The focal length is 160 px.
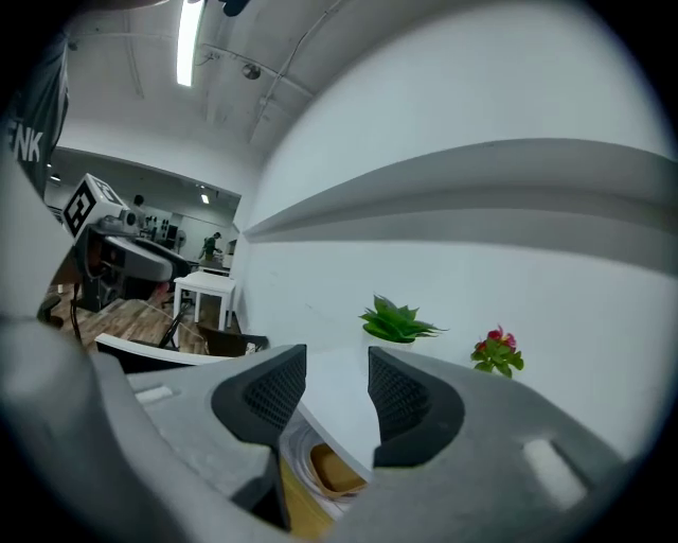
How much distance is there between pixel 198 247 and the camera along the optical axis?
4415 millimetres

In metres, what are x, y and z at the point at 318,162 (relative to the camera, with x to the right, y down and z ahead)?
(-0.097, -0.510, 0.677)

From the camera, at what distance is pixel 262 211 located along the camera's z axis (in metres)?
1.40

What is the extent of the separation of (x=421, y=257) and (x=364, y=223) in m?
0.27

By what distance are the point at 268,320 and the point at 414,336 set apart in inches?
47.68

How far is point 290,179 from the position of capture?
0.94m

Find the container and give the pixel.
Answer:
[333, 469]

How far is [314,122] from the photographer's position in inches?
36.65

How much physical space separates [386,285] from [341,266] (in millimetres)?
230

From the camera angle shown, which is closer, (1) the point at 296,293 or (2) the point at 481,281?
(2) the point at 481,281

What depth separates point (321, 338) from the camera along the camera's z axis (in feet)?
2.24

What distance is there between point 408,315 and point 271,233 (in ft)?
5.15

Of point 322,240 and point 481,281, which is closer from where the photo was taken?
point 481,281

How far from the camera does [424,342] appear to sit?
0.37 meters

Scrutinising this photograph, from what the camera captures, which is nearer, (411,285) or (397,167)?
(397,167)

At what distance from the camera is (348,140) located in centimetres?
52.3

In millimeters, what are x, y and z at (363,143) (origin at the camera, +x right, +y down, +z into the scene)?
(83, -418, 447)

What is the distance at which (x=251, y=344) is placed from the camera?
39.16 inches
